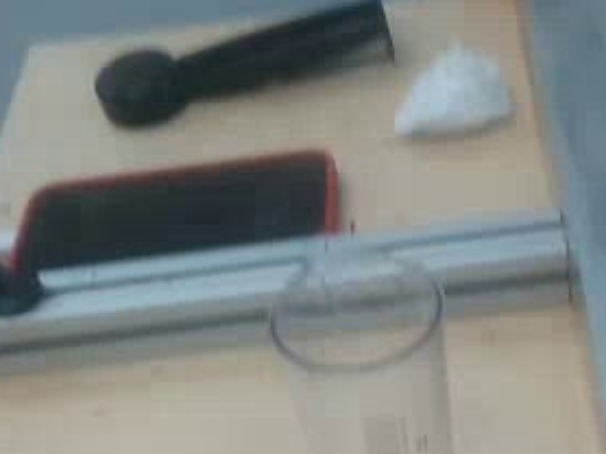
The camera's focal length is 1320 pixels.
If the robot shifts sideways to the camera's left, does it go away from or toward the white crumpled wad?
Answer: away from
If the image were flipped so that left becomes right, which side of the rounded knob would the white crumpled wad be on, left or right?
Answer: left
